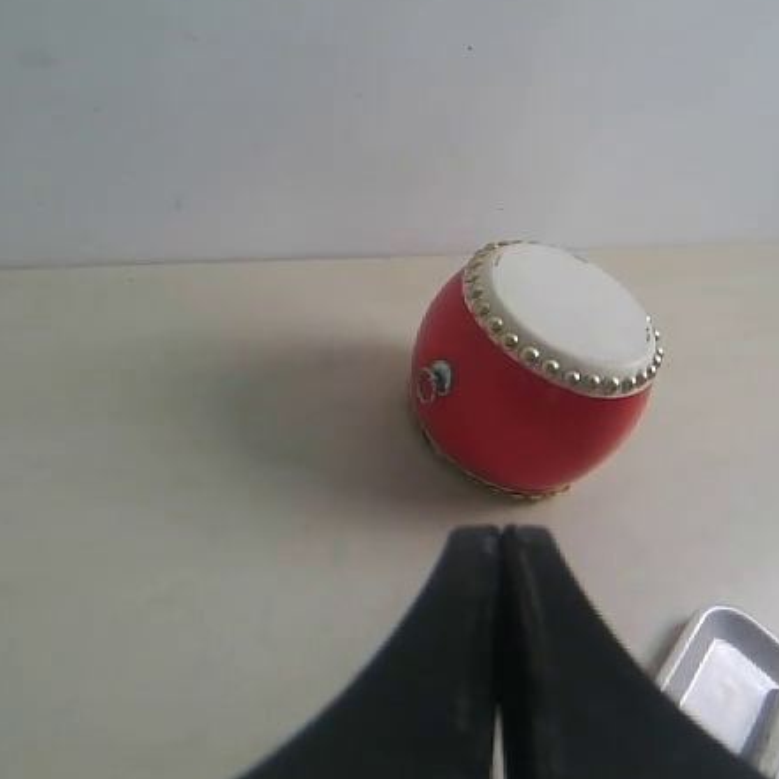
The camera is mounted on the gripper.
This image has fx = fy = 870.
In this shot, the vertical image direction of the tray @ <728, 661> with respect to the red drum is down.
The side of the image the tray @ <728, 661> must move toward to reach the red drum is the left.
